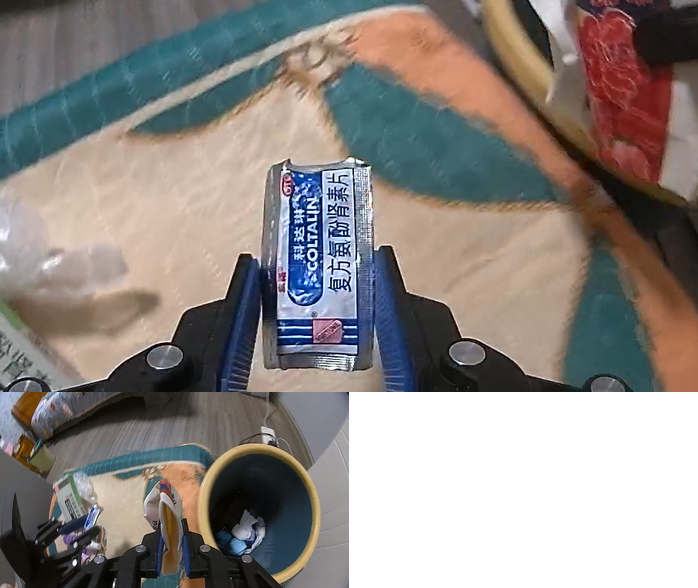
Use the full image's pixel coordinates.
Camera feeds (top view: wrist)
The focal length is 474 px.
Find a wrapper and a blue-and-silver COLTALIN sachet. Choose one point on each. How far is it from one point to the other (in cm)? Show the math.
Wrapper: pixel (617, 73), depth ≈ 14.7 cm
Blue-and-silver COLTALIN sachet: pixel (321, 210), depth ≈ 12.2 cm
Offset in the image plane ≈ 11.7 cm
Depth offset = 14.7 - 12.2 = 2.5 cm
Distance = √(offset in the image plane² + depth offset²) = √(11.7² + 2.5²) = 12.0 cm
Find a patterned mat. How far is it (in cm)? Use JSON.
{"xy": [472, 225], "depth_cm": 20.9}
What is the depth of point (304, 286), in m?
0.11
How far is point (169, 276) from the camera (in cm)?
19.7
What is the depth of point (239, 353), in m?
0.09
